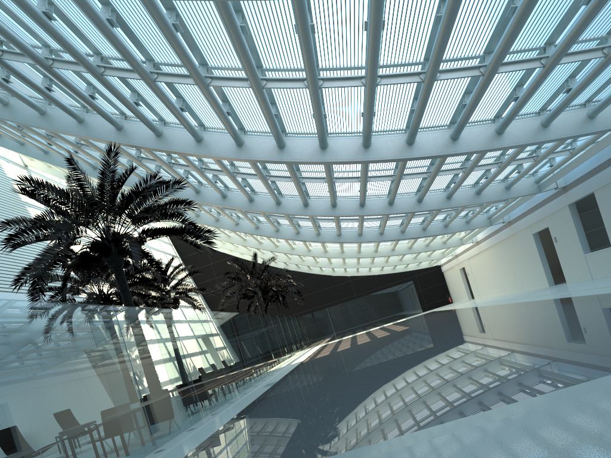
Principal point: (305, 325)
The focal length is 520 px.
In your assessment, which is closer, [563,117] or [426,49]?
[426,49]

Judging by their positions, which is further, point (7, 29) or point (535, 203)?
point (535, 203)

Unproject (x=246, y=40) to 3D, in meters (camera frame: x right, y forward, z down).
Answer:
(-0.91, 7.95, -4.36)

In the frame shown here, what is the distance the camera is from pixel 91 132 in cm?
1213

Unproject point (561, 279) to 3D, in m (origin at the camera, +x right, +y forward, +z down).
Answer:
(12.04, 24.50, -2.19)

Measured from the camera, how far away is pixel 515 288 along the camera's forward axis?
25.4 m

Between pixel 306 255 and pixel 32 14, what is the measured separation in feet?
75.8

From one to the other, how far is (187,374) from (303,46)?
724cm

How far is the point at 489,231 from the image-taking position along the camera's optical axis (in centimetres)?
2635

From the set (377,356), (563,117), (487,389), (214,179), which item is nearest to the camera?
(487,389)

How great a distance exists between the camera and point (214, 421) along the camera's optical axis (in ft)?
35.4

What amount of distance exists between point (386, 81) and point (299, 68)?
1.48 meters

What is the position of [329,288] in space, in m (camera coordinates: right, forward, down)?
(1.98, 42.57, -3.01)

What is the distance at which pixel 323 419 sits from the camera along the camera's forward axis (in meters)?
7.08

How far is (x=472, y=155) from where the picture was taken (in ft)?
45.9

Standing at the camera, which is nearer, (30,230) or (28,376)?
(28,376)

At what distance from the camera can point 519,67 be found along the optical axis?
841cm

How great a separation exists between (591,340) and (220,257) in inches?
1522

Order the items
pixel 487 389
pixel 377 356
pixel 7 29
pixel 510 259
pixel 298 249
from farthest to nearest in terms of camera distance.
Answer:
pixel 298 249
pixel 510 259
pixel 377 356
pixel 7 29
pixel 487 389

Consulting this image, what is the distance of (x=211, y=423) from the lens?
10621 millimetres

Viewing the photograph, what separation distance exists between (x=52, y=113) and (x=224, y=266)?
31.1 meters

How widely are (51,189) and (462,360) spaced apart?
9454 millimetres

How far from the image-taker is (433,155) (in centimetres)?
1142
